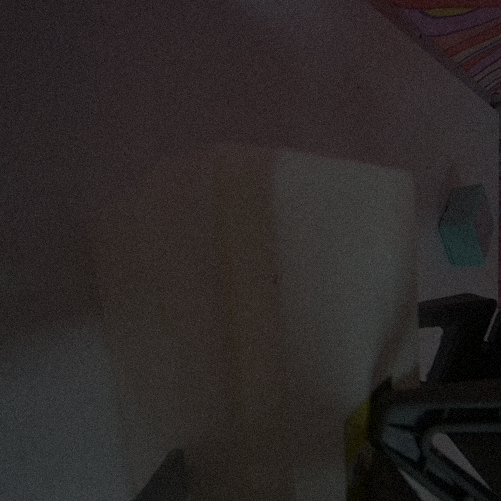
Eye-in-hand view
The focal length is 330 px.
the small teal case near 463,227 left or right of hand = Right.
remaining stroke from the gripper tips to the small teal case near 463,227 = 0.248 metres.
